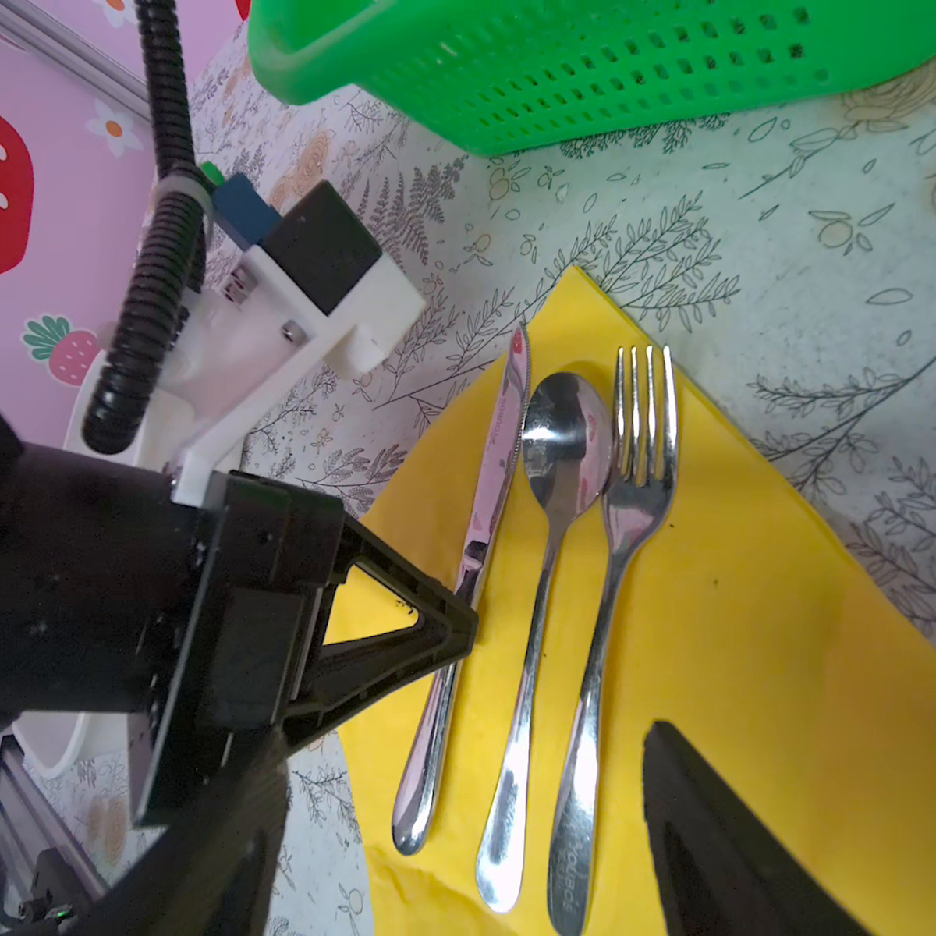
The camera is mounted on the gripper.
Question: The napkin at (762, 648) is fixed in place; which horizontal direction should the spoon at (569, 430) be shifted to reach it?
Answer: Right

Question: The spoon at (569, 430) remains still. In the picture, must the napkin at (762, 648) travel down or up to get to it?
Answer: Up

